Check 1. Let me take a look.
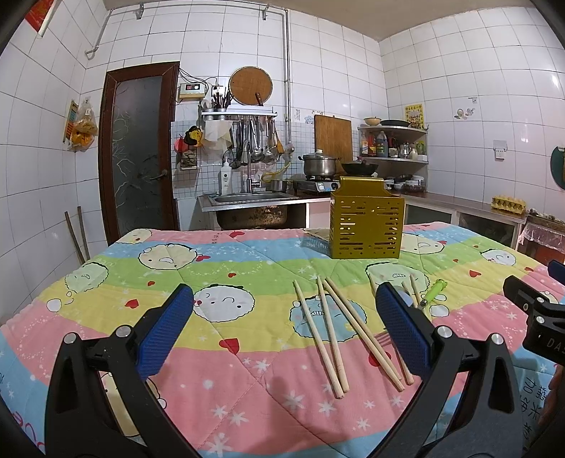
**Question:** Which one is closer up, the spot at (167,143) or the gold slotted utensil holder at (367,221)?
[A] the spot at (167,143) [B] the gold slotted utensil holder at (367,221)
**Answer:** B

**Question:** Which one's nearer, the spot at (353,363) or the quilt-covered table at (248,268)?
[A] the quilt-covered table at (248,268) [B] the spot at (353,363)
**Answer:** B

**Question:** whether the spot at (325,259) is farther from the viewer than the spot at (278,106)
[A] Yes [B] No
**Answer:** B

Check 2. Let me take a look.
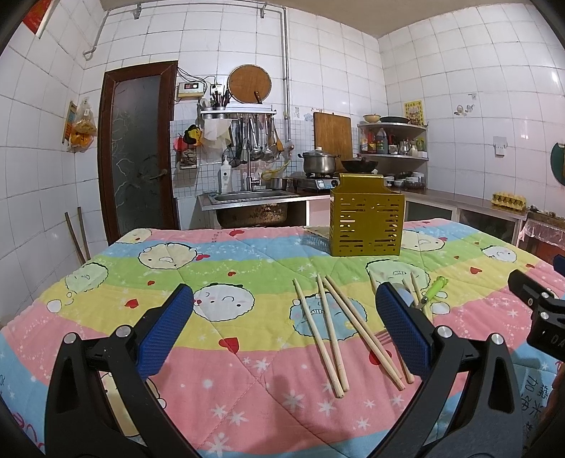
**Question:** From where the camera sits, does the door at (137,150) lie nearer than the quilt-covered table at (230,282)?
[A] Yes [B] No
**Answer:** B

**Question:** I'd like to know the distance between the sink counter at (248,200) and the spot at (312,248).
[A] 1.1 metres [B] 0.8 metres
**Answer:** B

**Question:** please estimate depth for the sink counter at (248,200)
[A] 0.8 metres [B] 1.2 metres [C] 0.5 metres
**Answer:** B

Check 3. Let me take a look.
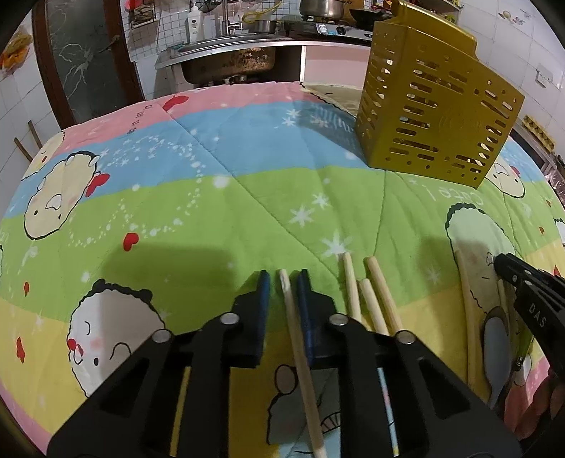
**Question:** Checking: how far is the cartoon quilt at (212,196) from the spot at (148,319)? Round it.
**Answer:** 0.1 metres

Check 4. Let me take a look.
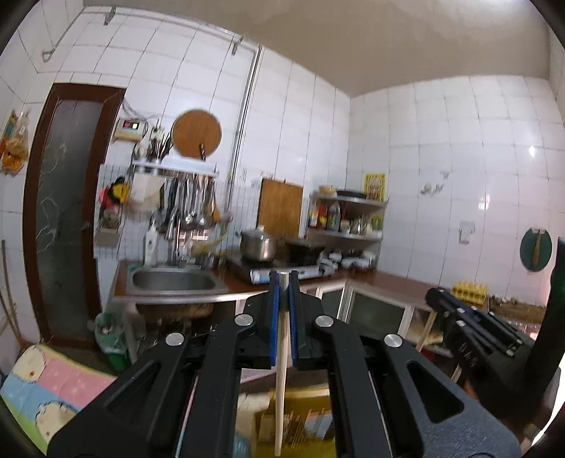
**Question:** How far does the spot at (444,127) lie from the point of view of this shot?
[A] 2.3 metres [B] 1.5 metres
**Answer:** B

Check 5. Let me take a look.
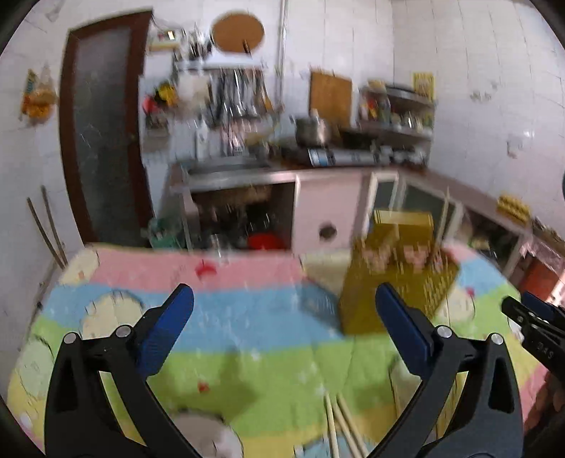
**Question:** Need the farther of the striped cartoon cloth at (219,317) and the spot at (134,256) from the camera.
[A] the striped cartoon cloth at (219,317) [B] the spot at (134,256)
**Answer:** B

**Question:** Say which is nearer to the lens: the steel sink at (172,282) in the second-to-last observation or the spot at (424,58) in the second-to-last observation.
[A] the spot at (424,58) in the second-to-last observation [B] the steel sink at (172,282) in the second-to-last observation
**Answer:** B

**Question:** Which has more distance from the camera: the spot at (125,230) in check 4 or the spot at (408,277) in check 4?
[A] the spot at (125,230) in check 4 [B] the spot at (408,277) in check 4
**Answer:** B

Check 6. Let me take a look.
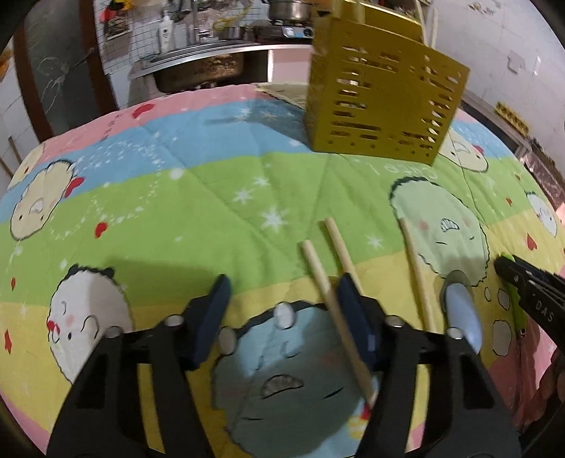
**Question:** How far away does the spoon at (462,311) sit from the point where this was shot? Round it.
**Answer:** 0.1 metres

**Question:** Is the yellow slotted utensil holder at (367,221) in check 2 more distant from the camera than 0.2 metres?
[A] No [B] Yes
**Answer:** B

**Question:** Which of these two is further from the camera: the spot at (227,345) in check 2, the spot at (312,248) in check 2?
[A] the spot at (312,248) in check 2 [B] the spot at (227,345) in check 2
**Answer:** A

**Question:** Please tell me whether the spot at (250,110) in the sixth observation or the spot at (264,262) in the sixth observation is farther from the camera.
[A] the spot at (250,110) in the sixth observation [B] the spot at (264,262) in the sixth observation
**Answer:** A

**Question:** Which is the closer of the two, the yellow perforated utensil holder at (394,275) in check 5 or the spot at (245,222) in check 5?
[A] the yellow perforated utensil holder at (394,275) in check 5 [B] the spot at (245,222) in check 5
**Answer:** A

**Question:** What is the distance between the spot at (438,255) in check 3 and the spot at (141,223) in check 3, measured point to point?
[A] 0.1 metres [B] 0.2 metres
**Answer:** B

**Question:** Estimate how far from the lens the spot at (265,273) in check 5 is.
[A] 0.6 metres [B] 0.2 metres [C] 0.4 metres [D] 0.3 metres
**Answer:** C

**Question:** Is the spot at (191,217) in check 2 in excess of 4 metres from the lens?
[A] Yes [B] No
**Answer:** B

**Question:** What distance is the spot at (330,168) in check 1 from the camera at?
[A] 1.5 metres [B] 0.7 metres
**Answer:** A

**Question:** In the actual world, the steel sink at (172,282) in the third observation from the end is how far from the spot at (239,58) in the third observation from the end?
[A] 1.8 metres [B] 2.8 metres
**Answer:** A

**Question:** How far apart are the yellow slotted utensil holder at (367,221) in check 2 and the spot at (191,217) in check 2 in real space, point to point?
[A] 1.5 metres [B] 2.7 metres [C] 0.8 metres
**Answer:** A

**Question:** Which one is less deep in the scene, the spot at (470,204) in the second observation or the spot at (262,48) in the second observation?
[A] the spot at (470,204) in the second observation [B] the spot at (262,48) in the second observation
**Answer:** A

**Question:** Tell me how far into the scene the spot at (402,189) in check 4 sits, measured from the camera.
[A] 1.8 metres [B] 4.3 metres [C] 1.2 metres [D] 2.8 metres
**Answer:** A

